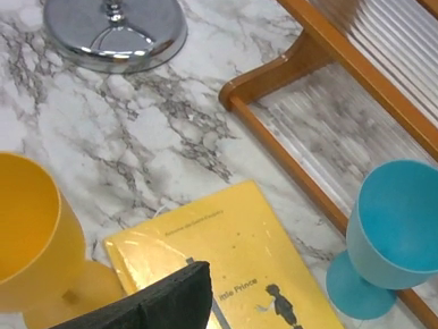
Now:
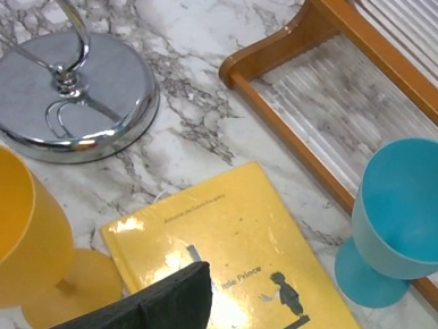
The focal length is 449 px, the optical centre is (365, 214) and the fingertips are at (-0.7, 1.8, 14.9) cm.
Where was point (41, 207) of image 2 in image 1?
[64, 216]
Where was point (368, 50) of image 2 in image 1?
[361, 78]
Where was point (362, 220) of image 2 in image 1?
[358, 232]
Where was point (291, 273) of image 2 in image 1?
[285, 286]
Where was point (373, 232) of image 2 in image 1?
[368, 242]
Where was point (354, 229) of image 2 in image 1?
[349, 242]
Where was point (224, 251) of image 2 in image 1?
[221, 263]
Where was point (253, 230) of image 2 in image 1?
[250, 245]
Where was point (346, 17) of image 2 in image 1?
[341, 48]
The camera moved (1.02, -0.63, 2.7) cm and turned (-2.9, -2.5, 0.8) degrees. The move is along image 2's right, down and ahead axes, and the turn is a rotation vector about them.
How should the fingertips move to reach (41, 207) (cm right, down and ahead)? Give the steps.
Same point in image 1: (64, 216)
Lens distortion: small
Corrected for the turn = (64, 216) rotated by (2.9, 2.5, -0.8) degrees = (91, 197)
Parallax in x = 91 - 41 = 50 px
Pixels from centre = 91 - 365 = -274 px
Depth = (focal length * move right - pixels from centre * move ahead) / parallax = (449 * 1.02 - (-274) * 2.7) / 50 = (457.98 - (-739.8)) / 50 = 1197.78 / 50 = 24.0 cm
Right of the camera ≈ -17.6 cm
Down from the camera ≈ -0.4 cm
Offset = (right, down, depth) - fingertips = (-17.6, -0.4, 24.0) - (-0.7, 1.8, 14.9) = (-16.9, -2.2, 9.1) cm
Is that point where the fingertips would close? no
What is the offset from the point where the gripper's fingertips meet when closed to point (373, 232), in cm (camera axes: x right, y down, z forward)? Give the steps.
Same point in image 1: (368, 242)
Lens distortion: small
Corrected for the turn = (368, 242) rotated by (2.9, 2.5, -0.8) degrees = (388, 219)
Parallax in x = 388 - 373 = 15 px
Pixels from centre = 388 - 365 = 23 px
Depth = (focal length * move right - pixels from centre * move ahead) / parallax = (449 * 1.02 - 23 * 2.7) / 15 = (457.98 - 62.1) / 15 = 395.88 / 15 = 26.4 cm
Right of the camera = (x - centre x) * depth / focal length = (373 - 365) * 26.4 / 449 = 0.5 cm
Down from the camera = (y - centre y) * depth / focal length = (232 - 214) * 26.4 / 449 = 1.1 cm
Offset = (right, down, depth) - fingertips = (0.5, 1.1, 26.4) - (-0.7, 1.8, 14.9) = (1.2, -0.7, 11.5) cm
Is that point where the fingertips would close? no
